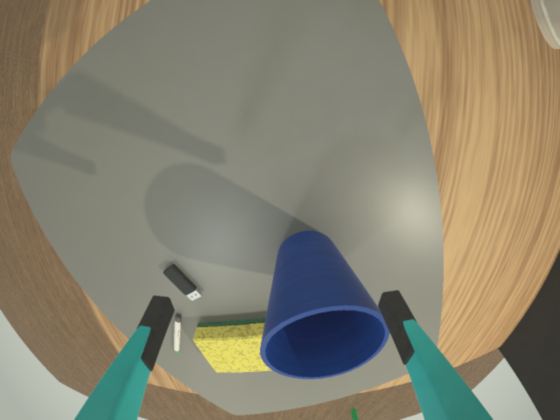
estimated depth of the cup at (314,291)	0.113 m.
nearest to cam (point (122,180)|the plug at (182,282))	Point (122,180).
the sponge at (232,345) distance from lens	0.214 m.
the pen at (177,332) camera distance	0.233 m.
farther item, point (133,194) vs point (153,108)	Point (133,194).
depth order point (251,304) vs point (196,144) - farther	Point (251,304).
